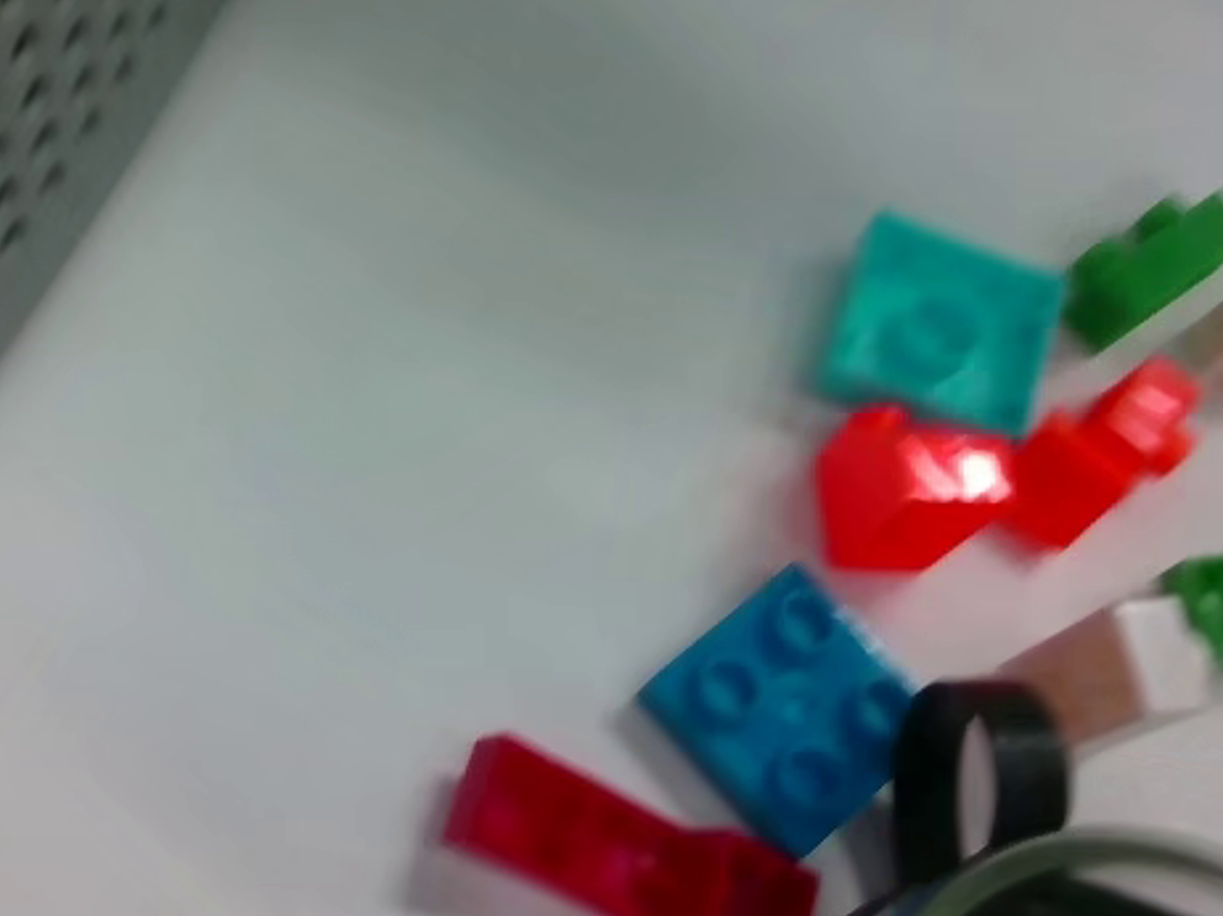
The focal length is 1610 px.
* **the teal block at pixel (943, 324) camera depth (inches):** 10.2
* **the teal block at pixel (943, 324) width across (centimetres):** 3.3
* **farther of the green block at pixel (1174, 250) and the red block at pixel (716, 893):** green block
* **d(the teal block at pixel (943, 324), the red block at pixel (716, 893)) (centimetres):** 9.9
